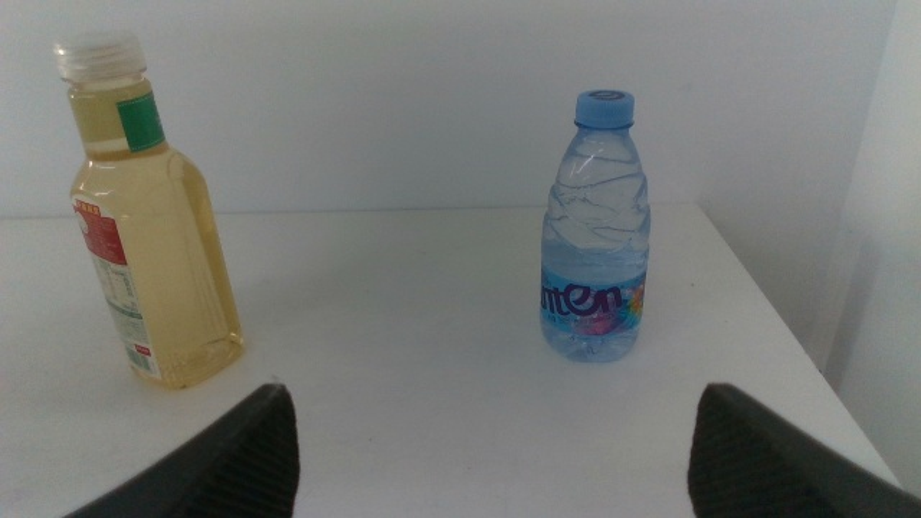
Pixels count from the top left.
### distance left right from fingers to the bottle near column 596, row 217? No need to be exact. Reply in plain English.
With respect to the gripper tips, the lateral displacement of the bottle near column 596, row 217 is 0.07m to the right.

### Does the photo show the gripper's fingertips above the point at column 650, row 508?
Yes.

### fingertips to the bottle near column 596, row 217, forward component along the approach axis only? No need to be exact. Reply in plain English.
In the gripper's forward direction, the gap from the tips to the bottle near column 596, row 217 measures 0.25m.

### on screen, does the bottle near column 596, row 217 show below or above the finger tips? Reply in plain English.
In the picture, the bottle near column 596, row 217 is above the finger tips.

